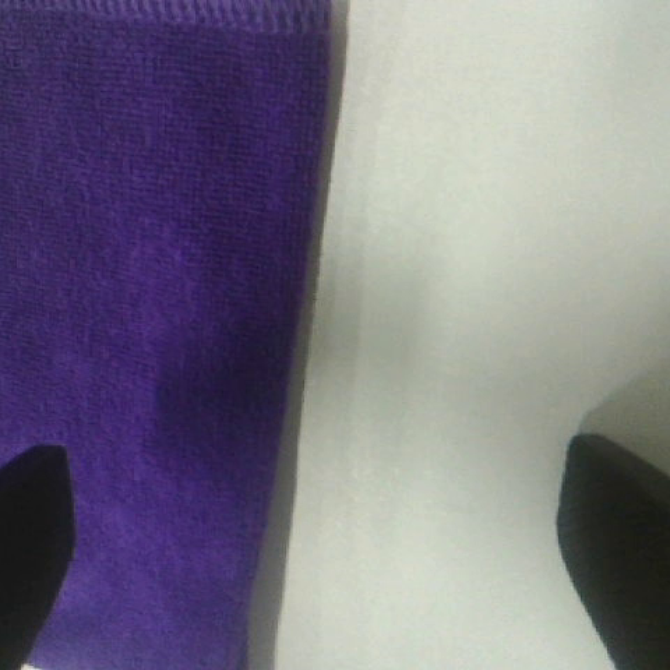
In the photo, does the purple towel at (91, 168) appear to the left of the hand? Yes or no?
Yes.
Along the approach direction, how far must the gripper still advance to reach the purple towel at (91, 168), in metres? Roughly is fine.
0.04 m.
